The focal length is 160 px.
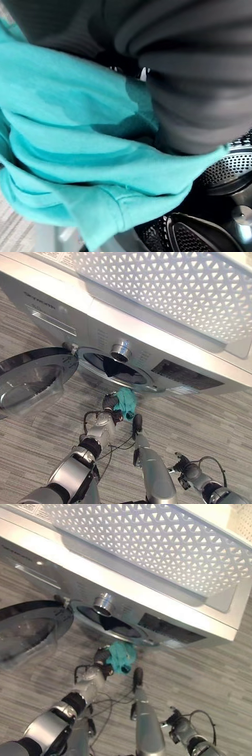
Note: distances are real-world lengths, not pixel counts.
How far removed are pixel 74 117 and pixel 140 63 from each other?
0.124 ft

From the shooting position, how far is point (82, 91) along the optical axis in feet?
0.249

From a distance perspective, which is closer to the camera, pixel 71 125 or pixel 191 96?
pixel 191 96

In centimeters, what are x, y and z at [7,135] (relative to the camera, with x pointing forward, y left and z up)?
(9.8, 7.3, -0.6)

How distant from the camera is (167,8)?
4.3cm

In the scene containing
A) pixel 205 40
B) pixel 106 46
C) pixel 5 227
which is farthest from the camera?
pixel 5 227

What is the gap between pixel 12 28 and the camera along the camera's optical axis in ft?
0.247

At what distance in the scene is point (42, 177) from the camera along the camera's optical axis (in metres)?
0.077

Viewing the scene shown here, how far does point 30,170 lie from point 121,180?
0.157ft

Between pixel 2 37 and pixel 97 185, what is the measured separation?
3.11 inches

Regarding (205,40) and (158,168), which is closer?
(205,40)

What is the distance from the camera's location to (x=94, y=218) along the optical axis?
69mm

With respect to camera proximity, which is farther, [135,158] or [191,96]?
[135,158]

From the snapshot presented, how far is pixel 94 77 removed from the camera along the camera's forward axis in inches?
2.92

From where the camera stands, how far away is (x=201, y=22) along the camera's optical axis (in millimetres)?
42

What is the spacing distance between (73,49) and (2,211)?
0.667 metres

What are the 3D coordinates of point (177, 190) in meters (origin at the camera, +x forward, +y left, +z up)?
(0.078, -0.024, -0.031)

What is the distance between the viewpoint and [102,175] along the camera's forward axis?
75 millimetres

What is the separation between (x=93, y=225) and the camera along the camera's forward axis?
2.68 inches

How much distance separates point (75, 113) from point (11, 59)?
0.036 meters

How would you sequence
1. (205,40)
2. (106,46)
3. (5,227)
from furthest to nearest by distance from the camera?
(5,227), (106,46), (205,40)

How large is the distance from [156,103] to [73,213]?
0.059 meters

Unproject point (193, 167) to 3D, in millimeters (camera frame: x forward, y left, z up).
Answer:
(73, -30, -18)
